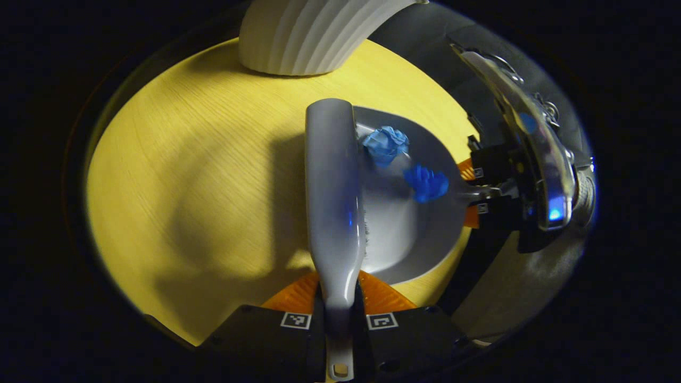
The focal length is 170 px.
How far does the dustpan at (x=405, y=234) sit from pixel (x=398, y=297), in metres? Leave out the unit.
0.118
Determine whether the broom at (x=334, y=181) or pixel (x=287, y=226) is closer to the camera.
broom at (x=334, y=181)
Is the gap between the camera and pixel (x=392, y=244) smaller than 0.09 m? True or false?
false
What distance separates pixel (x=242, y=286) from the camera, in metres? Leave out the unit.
0.131
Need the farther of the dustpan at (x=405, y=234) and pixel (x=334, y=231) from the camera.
dustpan at (x=405, y=234)
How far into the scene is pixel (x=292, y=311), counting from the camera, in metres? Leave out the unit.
0.068
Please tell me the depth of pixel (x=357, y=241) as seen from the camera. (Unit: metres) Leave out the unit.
0.088
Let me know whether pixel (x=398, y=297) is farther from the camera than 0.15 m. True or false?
false
